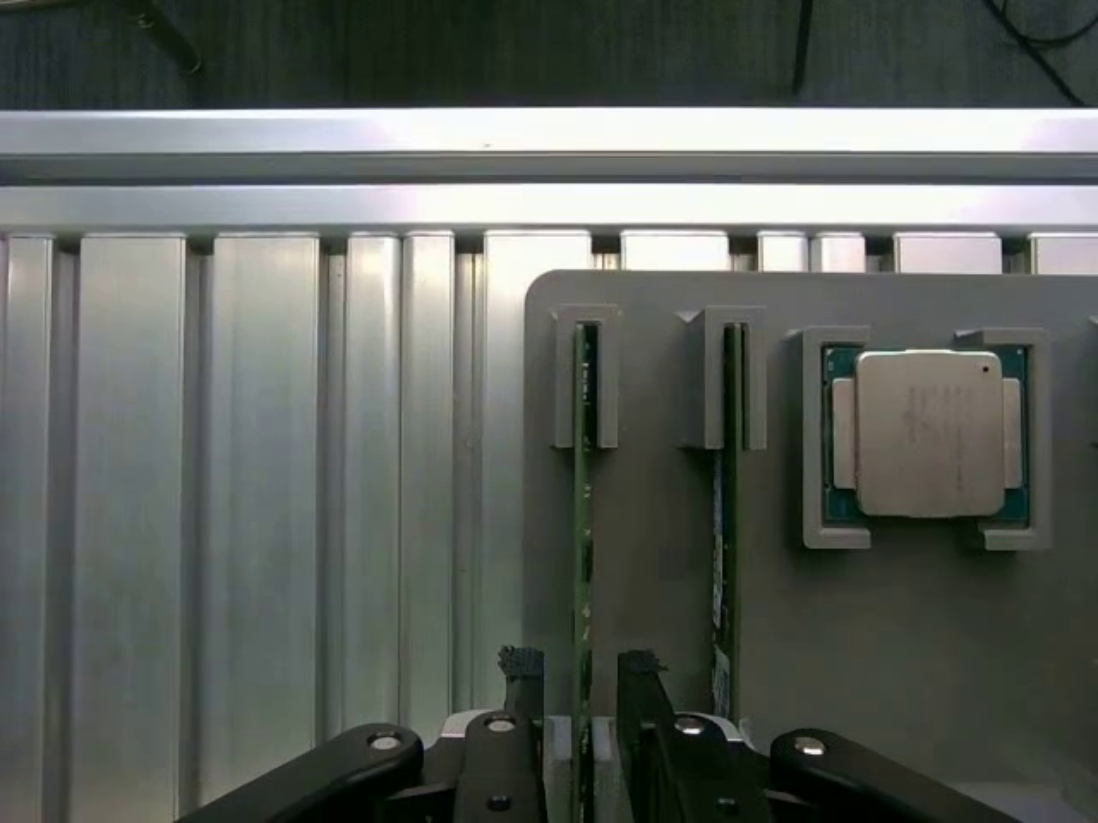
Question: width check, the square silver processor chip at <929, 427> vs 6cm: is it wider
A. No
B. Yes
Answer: A. No

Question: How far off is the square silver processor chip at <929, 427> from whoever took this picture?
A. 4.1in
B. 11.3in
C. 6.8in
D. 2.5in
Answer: C. 6.8in

